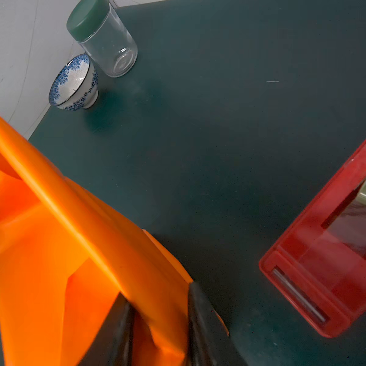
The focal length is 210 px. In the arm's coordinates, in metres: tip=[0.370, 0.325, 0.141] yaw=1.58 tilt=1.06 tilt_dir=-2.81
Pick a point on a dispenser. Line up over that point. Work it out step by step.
Dispenser: pixel (353, 241)
Spot straight below the gripper: (225, 296)
Error right in the picture ≈ 0.091 m
Error up in the picture ≈ 0.023 m
Picture right, in the arm's axes = (cos(yaw), sin(yaw)) = (cos(1.58), sin(1.58)) = (-0.009, 1.000)
Picture up, in the arm's axes = (-sin(yaw), cos(yaw)) = (-1.000, -0.009)
Move = error right * picture right + error up * picture up = 0.091 * (-0.009, 1.000) + 0.023 * (-1.000, -0.009) = (-0.024, 0.091) m
Goal = tip + move = (0.370, 0.325) + (-0.024, 0.091) = (0.346, 0.416) m
Length of the move = sqrt((-0.024)^2 + 0.091^2) = 0.094 m
Lined up before the move (within 0.02 m)? 0.094 >= 0.02, so no
